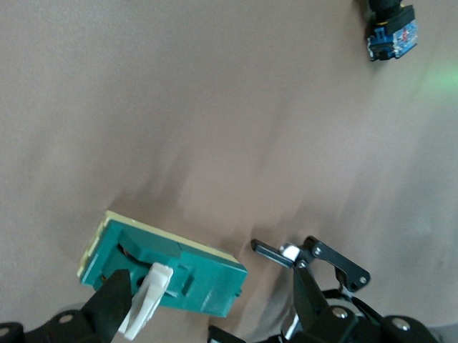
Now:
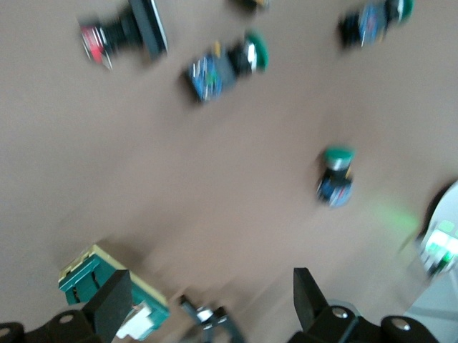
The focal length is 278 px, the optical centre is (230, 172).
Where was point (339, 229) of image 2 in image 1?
[406, 94]
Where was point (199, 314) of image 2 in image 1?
[283, 254]
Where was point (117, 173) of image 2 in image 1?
[89, 92]
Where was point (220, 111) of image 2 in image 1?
out of view
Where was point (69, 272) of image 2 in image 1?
[87, 258]
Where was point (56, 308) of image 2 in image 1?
hidden
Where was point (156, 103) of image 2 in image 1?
out of view
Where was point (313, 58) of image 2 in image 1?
out of view
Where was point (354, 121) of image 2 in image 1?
out of view
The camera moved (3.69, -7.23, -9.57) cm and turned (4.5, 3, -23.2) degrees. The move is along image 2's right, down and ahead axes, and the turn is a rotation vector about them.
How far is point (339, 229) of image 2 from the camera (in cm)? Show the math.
In image 1: (406, 94)
Lens distortion: small
With the camera's turn undone = (406, 94) rotated by (-4.5, -3, 23.2) degrees = (397, 188)
Parallax in x = 397 - 339 = 58 px
Pixels from centre = 397 - 230 = 167 px
Depth = (focal length · move right - pixels from centre · move ahead) / parallax = (278 · 3.69 - 167 · (-9.57)) / 58 = (1025.82 - (-1598.19)) / 58 = 2624.01 / 58 = 45.2 cm
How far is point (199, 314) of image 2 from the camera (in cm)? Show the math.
In image 1: (283, 254)
Lens distortion: small
With the camera's turn undone = (283, 254) rotated by (-4.5, -3, 23.2) degrees = (228, 289)
Parallax in x = 228 - 199 = 29 px
Pixels from centre = 228 - 230 = -2 px
Depth = (focal length · move right - pixels from centre · move ahead) / parallax = (278 · 3.69 - (-2) · (-9.57)) / 29 = (1025.82 - 19.14) / 29 = 1006.68 / 29 = 34.7 cm
